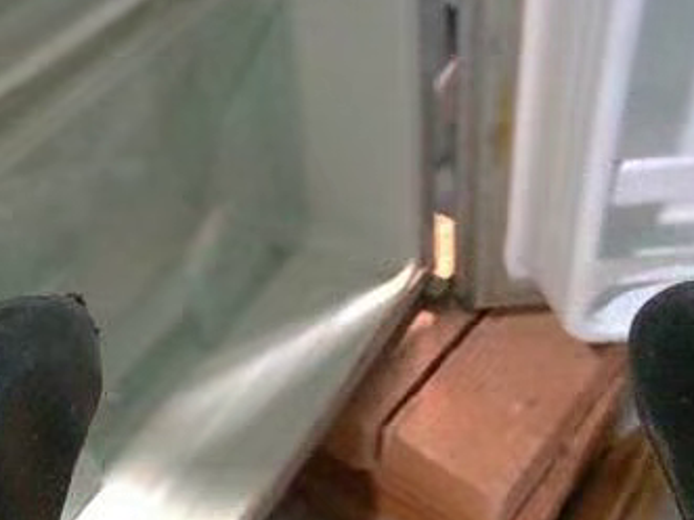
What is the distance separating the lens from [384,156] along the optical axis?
1.785 feet

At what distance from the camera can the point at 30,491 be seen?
0.253 ft

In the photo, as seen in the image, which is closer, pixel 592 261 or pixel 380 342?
pixel 592 261

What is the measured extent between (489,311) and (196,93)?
10.92 inches

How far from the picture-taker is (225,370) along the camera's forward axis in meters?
0.530

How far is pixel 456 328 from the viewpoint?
24.07 inches

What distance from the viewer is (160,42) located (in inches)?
16.37

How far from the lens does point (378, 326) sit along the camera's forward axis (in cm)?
56.5

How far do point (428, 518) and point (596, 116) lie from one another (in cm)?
32.6

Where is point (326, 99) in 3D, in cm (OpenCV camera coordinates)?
(-1.3, -9.9, 53.1)

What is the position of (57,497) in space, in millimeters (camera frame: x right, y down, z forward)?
(-30, 25, 87)

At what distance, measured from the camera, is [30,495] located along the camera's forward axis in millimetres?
77

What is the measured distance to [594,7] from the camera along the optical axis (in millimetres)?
379

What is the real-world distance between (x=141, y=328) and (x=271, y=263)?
133mm

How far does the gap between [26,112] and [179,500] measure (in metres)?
0.226

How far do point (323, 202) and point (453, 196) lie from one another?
95mm

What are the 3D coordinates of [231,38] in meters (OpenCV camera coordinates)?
(-0.063, -0.120, 0.466)

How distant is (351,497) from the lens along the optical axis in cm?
66.2

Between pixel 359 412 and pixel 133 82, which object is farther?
pixel 359 412

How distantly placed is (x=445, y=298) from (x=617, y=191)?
221mm

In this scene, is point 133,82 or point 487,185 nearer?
point 133,82
